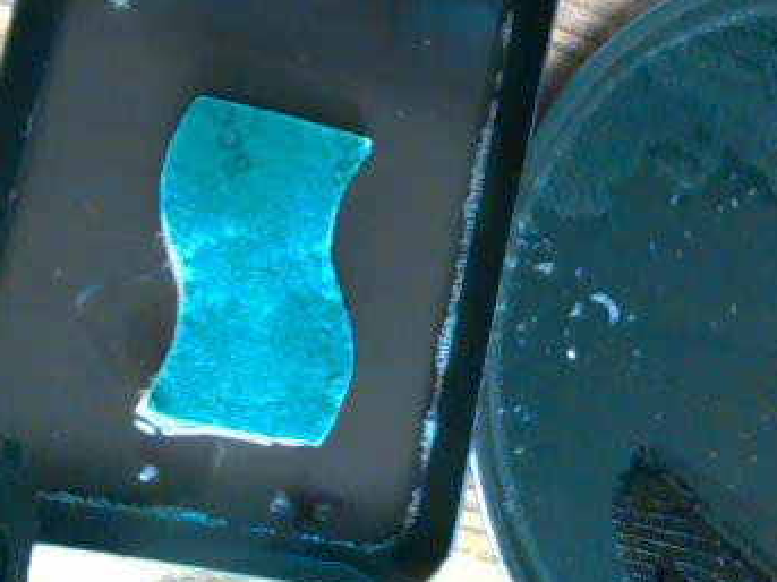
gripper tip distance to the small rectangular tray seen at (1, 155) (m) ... 0.21
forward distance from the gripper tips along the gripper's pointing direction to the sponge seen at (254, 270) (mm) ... 162
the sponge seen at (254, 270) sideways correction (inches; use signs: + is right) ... -1
